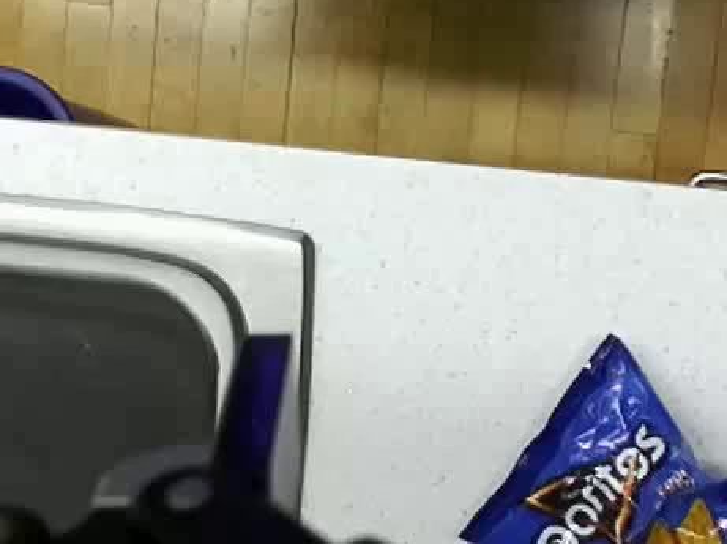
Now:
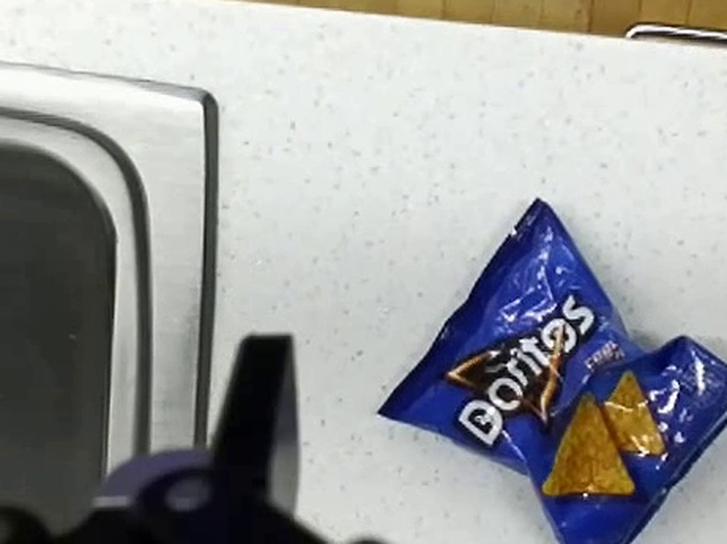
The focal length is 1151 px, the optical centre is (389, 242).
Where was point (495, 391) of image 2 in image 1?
[572, 517]
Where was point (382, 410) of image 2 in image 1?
[463, 534]
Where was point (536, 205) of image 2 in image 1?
[609, 340]
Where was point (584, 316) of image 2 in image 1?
[655, 445]
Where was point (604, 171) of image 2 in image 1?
[673, 309]
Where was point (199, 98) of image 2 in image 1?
[298, 239]
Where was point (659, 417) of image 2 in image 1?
out of view
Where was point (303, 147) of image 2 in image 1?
[392, 284]
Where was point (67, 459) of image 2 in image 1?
out of view
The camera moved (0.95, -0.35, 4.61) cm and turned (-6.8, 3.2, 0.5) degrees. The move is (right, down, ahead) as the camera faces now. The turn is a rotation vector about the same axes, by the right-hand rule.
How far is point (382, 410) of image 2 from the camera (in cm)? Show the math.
In image 1: (463, 534)
Lens distortion: small
Without the rotation = (463, 534) rotated by (6.8, -3.2, -0.5) degrees = (399, 391)
Disparity in y = 391 - 410 = -19 px
Pixels from centre = 391 - 242 = 149 px
Depth = (focal length · move down - pixels from centre · move ahead) / disparity = (1151 · (-0.35) - 149 · 4.61) / (-19) = (-402.85 - 686.89) / (-19) = -1089.74 / (-19) = 57.4 cm
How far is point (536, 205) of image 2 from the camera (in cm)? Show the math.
In image 1: (609, 340)
Lens distortion: small
Without the rotation = (609, 340) rotated by (6.8, -3.2, -0.5) degrees = (543, 201)
Disparity in x = 543 - 536 = 7 px, too small to triangulate
Estimated depth ≈ 53.2 cm
